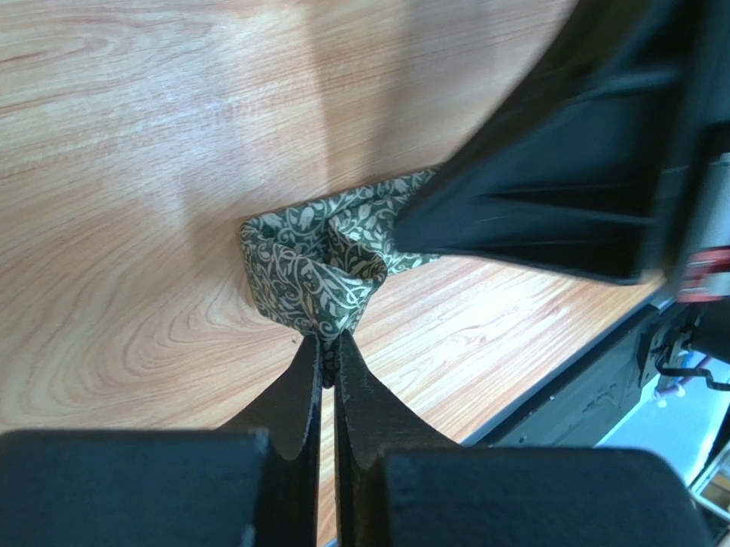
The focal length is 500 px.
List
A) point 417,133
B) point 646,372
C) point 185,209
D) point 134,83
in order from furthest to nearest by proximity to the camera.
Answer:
point 646,372 > point 417,133 > point 185,209 > point 134,83

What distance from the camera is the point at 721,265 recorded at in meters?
0.14

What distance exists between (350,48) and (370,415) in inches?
5.08

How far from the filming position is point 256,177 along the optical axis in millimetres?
160

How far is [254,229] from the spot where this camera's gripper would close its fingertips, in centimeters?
4.5

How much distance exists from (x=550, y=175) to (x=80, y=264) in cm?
13.7

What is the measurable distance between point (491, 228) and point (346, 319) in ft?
0.20

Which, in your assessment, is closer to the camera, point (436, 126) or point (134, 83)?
point (134, 83)

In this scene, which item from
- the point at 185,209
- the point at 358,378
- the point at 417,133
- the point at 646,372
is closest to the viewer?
the point at 358,378

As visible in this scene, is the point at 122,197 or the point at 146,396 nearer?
the point at 122,197

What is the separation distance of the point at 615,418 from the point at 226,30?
0.49 meters

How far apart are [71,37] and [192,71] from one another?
31mm

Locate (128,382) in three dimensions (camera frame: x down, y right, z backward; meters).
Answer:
(0.036, -0.078, -0.157)

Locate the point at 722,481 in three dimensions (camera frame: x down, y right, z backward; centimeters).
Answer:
(153.6, 262.5, -377.4)

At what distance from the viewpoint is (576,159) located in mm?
143

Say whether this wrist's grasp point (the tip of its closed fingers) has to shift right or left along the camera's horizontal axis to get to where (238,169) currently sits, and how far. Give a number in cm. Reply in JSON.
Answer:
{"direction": "left", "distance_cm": 3.0}

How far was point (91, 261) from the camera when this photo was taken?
13.6 cm

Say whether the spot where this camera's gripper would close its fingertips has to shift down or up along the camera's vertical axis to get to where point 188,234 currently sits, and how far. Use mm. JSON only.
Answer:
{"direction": "up", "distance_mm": 33}

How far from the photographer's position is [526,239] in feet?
0.54

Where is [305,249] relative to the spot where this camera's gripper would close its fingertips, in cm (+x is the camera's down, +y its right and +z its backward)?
(-2.9, -1.0, -2.1)

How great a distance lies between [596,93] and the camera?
12.3 centimetres

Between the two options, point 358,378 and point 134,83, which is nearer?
point 358,378

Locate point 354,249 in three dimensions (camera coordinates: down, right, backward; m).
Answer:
(-0.008, -0.004, -0.166)

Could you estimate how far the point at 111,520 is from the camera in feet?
0.10

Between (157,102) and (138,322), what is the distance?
0.07 m

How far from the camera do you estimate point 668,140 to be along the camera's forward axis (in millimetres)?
132

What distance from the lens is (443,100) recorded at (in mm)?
201
